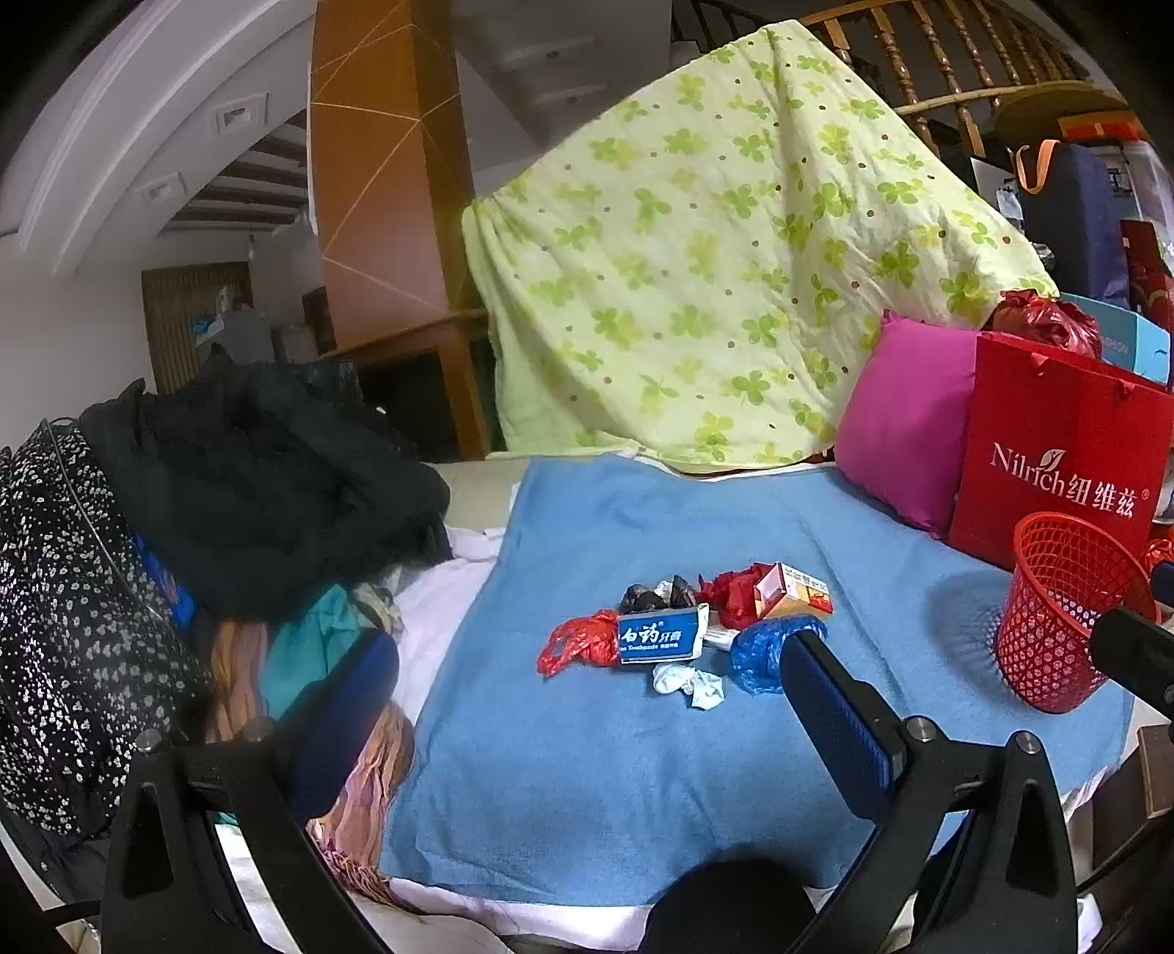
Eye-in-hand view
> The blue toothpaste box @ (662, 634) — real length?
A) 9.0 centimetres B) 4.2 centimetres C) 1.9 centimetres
A
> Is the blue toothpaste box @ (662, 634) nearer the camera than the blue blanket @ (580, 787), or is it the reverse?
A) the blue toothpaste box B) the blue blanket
B
